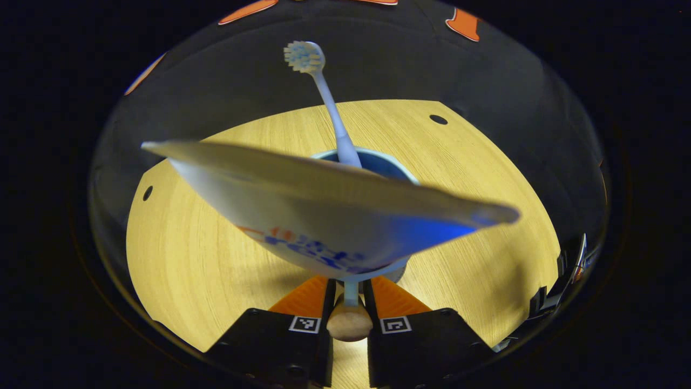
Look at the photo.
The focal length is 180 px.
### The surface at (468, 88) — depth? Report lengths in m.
Roughly 0.301 m from the viewpoint.

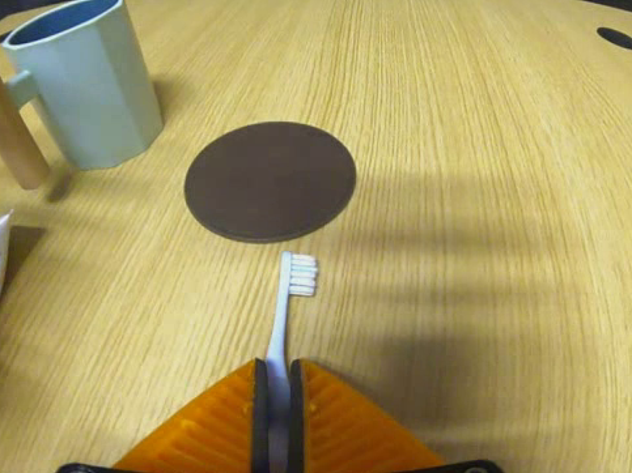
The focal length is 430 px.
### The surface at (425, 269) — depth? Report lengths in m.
Roughly 0.172 m from the viewpoint.

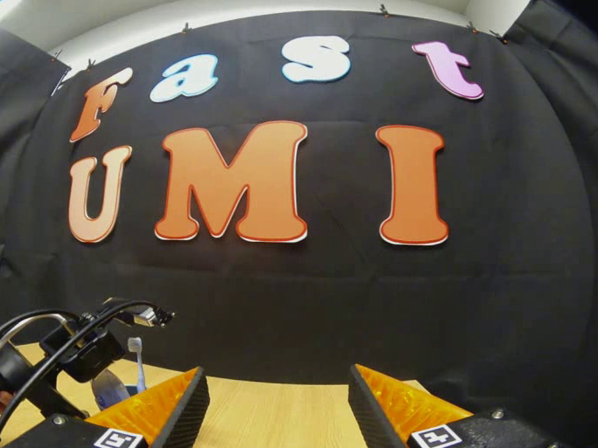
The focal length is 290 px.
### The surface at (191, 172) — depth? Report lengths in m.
Roughly 0.611 m from the viewpoint.

